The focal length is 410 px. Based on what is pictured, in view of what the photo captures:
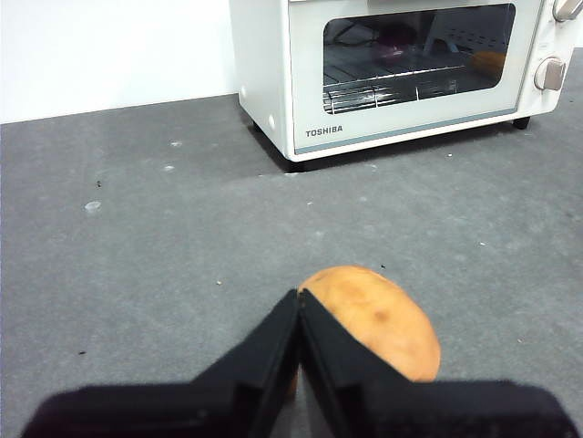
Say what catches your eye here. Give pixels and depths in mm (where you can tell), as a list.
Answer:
- eggplant (395, 37)
- oven (402, 74): 437 mm

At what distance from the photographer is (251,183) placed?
17.63 inches

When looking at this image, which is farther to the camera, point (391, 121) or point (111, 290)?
point (391, 121)

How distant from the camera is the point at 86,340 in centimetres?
27.5

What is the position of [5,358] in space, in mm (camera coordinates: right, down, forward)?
(-188, 89, 266)

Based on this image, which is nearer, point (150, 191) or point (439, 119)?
point (150, 191)

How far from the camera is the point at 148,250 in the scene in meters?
0.355

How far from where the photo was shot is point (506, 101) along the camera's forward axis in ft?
1.636

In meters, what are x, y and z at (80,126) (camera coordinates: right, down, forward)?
(-0.324, -0.139, 0.619)

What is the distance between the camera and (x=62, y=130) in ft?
1.991

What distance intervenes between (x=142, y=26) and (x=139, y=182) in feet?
1.083

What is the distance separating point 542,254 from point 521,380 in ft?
0.432

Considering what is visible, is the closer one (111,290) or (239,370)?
(239,370)

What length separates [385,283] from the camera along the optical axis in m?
0.228

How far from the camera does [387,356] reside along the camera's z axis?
18.2 cm

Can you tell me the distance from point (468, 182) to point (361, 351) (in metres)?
0.387

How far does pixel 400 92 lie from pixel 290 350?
0.399m

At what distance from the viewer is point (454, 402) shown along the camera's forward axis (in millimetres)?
53
